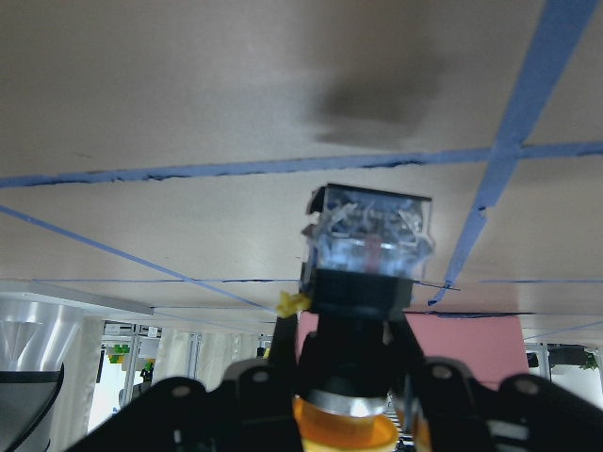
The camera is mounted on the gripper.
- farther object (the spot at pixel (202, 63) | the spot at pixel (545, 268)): the spot at pixel (545, 268)
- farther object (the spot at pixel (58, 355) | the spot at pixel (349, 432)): the spot at pixel (58, 355)
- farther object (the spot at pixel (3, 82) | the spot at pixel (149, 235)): the spot at pixel (149, 235)
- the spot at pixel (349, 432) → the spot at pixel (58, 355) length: 59 centimeters
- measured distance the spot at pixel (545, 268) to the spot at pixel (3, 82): 32 centimeters
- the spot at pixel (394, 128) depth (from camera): 14 centimeters
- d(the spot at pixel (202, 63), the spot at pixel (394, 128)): 6 centimeters
